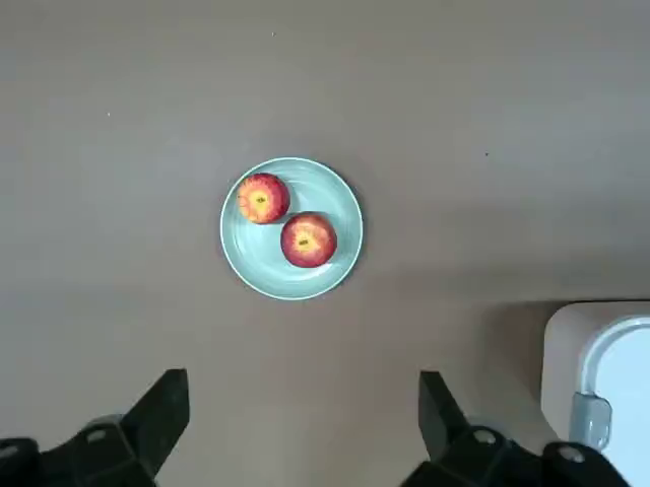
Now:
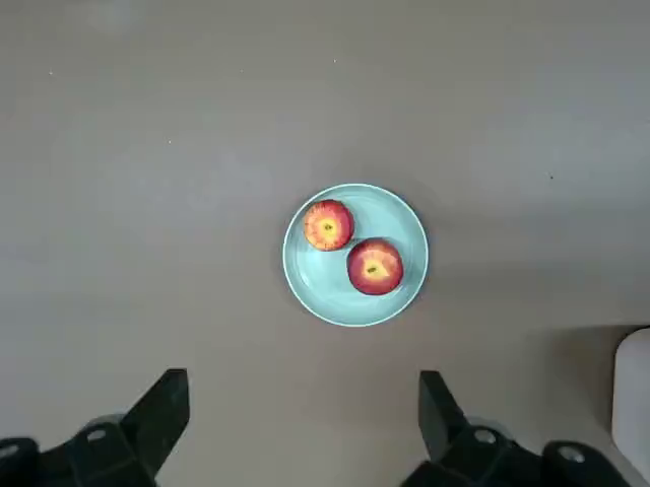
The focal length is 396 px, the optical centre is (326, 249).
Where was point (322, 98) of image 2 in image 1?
[258, 72]
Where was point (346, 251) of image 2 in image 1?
[281, 224]
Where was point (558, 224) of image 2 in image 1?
[491, 200]
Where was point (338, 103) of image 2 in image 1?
[274, 77]
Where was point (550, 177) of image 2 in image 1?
[484, 152]
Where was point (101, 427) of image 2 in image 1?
on the gripper
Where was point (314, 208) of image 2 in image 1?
[246, 181]
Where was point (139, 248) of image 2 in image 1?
[79, 222]
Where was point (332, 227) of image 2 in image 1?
[264, 200]
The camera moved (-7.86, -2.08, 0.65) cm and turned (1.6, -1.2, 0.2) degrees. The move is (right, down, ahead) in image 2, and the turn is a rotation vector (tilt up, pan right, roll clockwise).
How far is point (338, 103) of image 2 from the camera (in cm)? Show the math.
In image 1: (274, 77)
Lens distortion: small
With the camera's turn undone = (274, 77) rotated by (-1.6, 1.2, -0.2) degrees = (282, 91)
Disparity in x = 282 − 338 = -56 px
Pixels from centre = 282 − 326 = -44 px
Depth = (focal length × move right − pixels from centre × move ahead) / disparity = (396 × (-7.86) − (-44) × 0.65) / (-56) = (-3112.56 − (-28.6)) / (-56) = -3083.96 / (-56) = 55.1 cm
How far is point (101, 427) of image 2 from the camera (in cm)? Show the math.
In image 1: it moves with the camera, so can't triangulate
Depth by eye ≈ 10.0 cm
